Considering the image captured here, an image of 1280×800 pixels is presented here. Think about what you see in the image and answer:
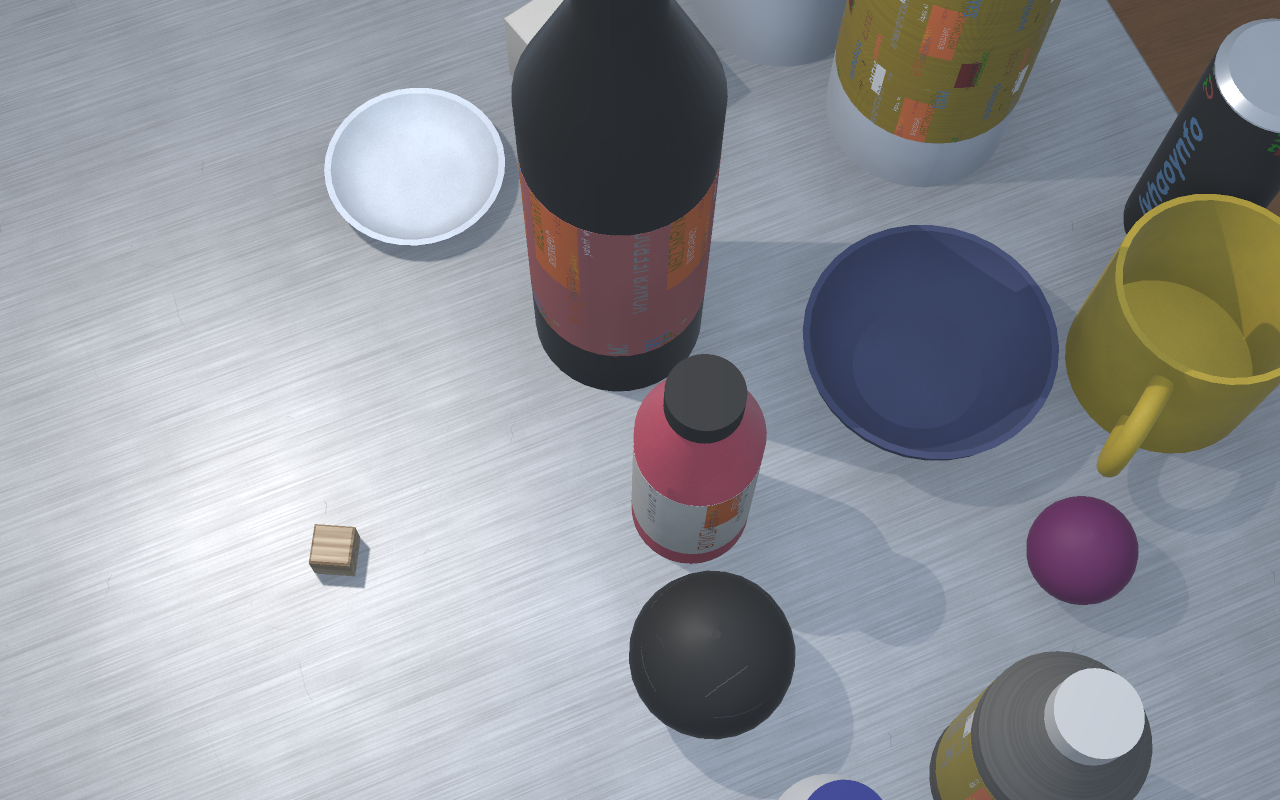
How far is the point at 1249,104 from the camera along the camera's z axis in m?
0.633

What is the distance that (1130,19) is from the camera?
5.951ft

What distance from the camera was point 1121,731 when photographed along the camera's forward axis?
534 millimetres

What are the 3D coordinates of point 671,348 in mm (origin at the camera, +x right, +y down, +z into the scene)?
(14, -22, 703)

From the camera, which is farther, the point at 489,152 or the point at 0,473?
the point at 489,152

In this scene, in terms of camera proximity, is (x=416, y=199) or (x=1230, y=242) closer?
(x=1230, y=242)

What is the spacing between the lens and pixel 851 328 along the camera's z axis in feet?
2.406

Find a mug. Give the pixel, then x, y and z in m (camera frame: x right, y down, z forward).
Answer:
(1191, 315), at (0.252, -0.039, 0.742)

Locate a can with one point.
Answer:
(1222, 129)

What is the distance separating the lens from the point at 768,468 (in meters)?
0.716

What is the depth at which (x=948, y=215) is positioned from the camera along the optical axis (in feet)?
2.508

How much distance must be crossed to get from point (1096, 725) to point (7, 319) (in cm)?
50.3

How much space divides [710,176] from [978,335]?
7.90 inches

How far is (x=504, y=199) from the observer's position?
2.507 feet

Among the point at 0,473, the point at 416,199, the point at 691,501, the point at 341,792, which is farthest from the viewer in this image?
the point at 416,199

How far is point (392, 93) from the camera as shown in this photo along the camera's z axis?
767mm

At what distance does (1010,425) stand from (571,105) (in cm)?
26.3

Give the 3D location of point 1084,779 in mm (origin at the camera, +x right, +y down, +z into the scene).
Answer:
(151, 129, 551)

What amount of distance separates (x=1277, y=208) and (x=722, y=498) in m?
1.303
